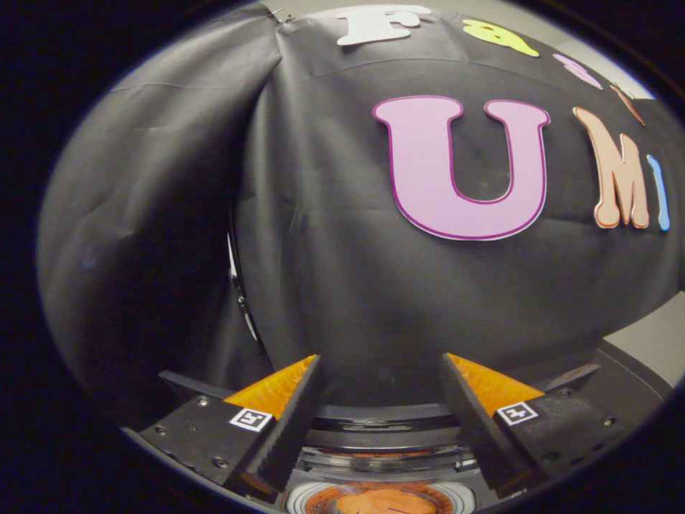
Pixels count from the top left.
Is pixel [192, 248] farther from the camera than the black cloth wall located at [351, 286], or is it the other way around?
black cloth wall located at [351, 286]

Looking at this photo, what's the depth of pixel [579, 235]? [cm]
24.8

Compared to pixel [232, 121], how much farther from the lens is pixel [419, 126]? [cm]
5.7

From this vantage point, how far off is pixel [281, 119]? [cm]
33.6

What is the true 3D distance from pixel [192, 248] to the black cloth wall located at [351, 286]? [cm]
25.7

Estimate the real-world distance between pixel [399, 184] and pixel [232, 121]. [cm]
28.8

